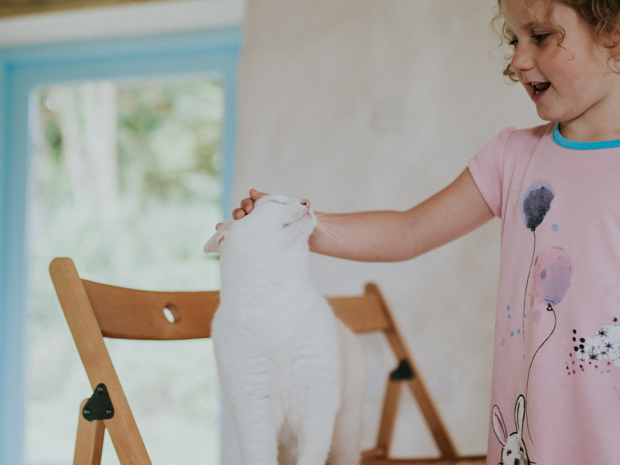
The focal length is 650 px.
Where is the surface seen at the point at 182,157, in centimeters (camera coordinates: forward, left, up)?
(234, 46, 27)

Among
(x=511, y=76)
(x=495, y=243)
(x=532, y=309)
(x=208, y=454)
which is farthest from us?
(x=208, y=454)

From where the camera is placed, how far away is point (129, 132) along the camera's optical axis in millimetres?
2398

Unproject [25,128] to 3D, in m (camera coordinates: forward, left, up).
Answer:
(2.44, 1.05, 0.38)

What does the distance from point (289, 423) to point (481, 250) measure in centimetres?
101

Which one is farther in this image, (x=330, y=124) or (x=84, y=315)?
(x=330, y=124)

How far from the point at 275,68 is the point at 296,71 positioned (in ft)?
0.21

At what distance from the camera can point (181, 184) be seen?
233 cm

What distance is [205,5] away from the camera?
2.11m

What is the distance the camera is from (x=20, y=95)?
246 cm

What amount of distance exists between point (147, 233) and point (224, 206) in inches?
13.1

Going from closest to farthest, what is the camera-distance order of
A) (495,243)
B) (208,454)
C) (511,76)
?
(511,76)
(495,243)
(208,454)

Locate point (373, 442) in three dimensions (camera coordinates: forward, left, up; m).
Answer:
(1.74, -0.17, -0.58)

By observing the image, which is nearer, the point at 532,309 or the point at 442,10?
the point at 532,309

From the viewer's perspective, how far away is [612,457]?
729mm

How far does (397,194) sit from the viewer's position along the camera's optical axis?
1803 millimetres

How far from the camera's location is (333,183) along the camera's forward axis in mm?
1857

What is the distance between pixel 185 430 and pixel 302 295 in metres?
1.54

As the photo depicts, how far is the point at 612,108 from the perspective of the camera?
84 centimetres

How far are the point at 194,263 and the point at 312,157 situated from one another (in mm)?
668

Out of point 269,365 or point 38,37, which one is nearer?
point 269,365

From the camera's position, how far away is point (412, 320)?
1.77 meters

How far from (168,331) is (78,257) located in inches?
58.3
